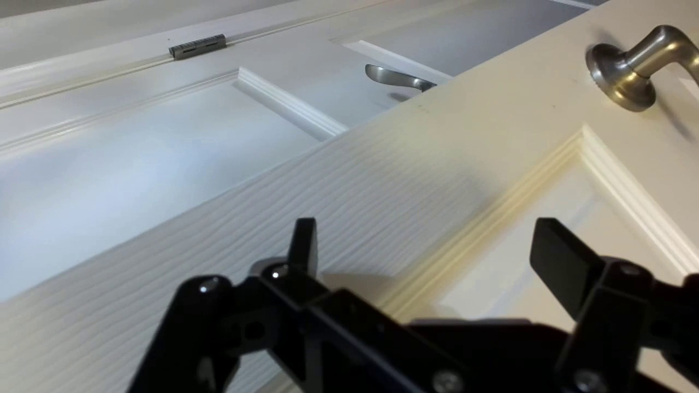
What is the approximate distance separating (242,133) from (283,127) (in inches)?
1.91

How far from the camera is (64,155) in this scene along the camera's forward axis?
43.7cm

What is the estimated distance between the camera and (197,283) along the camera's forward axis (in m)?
0.106

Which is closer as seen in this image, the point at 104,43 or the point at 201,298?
the point at 201,298

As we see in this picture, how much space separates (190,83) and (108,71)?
5.00 inches

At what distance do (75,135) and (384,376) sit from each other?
52.3 cm

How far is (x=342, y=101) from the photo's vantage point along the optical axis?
53.7 cm

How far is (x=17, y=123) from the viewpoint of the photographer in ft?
1.582

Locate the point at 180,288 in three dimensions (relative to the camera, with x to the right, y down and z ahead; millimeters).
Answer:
(-46, 24, 107)

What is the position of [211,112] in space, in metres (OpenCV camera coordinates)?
(-0.179, -0.108, 0.510)

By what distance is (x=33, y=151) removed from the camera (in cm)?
44.2

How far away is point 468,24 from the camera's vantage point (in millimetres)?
805

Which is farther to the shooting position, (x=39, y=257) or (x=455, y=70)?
(x=455, y=70)

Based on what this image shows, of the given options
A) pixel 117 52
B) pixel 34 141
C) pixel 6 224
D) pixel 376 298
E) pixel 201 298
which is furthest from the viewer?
pixel 117 52

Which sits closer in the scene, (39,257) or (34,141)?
(39,257)

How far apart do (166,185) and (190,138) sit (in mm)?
85

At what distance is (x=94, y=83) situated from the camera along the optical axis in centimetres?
56.3

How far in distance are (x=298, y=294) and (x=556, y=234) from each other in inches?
3.77

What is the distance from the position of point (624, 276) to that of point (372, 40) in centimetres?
67.7

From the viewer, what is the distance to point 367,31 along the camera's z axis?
749 millimetres

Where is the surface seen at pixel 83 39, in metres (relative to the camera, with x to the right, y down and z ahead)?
(-0.433, -0.256, 0.646)

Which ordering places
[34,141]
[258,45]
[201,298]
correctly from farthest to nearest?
1. [258,45]
2. [34,141]
3. [201,298]

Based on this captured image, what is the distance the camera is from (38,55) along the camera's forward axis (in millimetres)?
591
